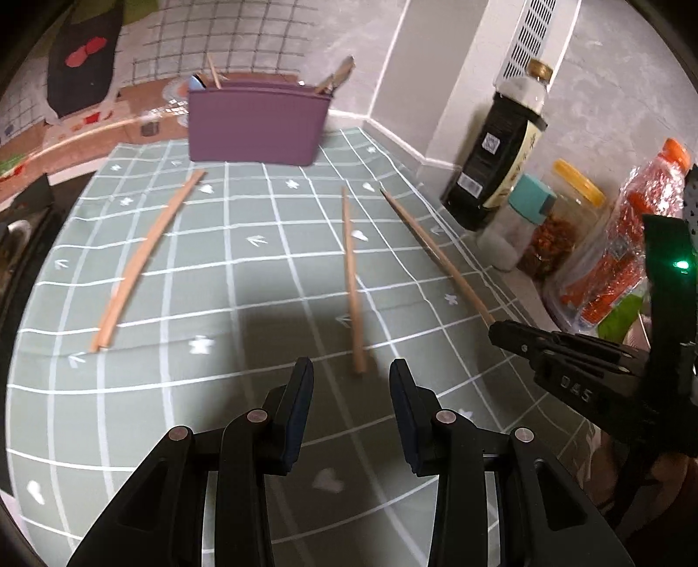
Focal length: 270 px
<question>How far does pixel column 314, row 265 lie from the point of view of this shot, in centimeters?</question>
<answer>21.5 centimeters.</answer>
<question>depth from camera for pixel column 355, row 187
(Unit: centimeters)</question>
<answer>32.3 centimeters.</answer>
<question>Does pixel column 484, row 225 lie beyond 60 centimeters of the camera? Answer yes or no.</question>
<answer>No.</answer>
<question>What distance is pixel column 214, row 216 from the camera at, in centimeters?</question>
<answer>22.4 centimeters.</answer>
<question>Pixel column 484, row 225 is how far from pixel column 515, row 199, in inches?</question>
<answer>3.6 inches.</answer>
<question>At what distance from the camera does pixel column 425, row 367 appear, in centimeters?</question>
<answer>17.7 centimeters.</answer>
